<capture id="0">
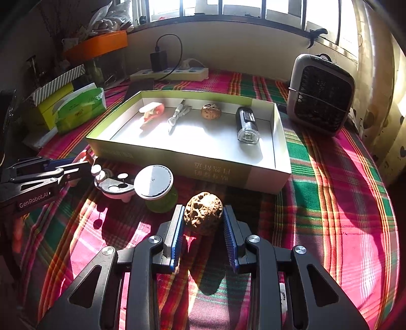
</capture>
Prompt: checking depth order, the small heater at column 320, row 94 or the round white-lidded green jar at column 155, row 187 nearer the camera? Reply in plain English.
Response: In this photo, of the small heater at column 320, row 94 and the round white-lidded green jar at column 155, row 187, the one closer to the camera is the round white-lidded green jar.

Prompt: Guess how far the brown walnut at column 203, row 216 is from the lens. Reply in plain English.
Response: Along the camera's viewing axis, the brown walnut at column 203, row 216 is 10 centimeters out.

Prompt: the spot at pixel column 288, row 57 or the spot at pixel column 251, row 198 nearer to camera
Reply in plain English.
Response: Comparing the spot at pixel column 288, row 57 with the spot at pixel column 251, row 198, the nearer to the camera is the spot at pixel column 251, row 198.

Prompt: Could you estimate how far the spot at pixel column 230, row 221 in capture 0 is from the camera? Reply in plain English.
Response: Looking through the camera, the spot at pixel column 230, row 221 in capture 0 is about 10 centimeters away.

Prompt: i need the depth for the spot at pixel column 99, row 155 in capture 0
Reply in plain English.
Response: The spot at pixel column 99, row 155 in capture 0 appears at a camera distance of 19 centimeters.

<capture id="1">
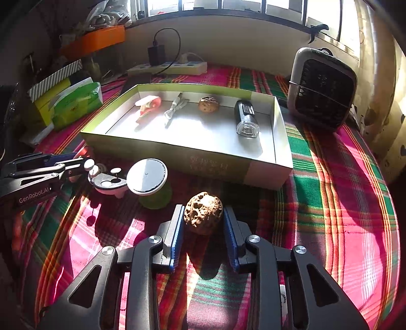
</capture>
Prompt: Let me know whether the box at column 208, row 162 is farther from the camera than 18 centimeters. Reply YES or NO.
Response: NO

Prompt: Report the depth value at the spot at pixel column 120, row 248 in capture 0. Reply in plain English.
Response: Judging by eye, the spot at pixel column 120, row 248 in capture 0 is 11 centimeters from the camera.

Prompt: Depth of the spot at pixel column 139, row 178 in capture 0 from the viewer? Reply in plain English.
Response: The depth at the spot at pixel column 139, row 178 in capture 0 is 13 centimeters.

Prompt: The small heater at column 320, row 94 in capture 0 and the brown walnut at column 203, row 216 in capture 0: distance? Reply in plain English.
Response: A straight line from the small heater at column 320, row 94 in capture 0 to the brown walnut at column 203, row 216 in capture 0 would be 25 centimeters long.

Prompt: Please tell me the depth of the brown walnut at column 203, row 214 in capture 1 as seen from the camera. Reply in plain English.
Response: Measured from the camera, the brown walnut at column 203, row 214 in capture 1 is 10 centimeters away.

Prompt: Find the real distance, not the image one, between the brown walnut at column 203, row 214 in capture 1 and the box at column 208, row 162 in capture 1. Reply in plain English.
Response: Measured in 3D, the distance from the brown walnut at column 203, row 214 in capture 1 to the box at column 208, row 162 in capture 1 is 5 centimeters.

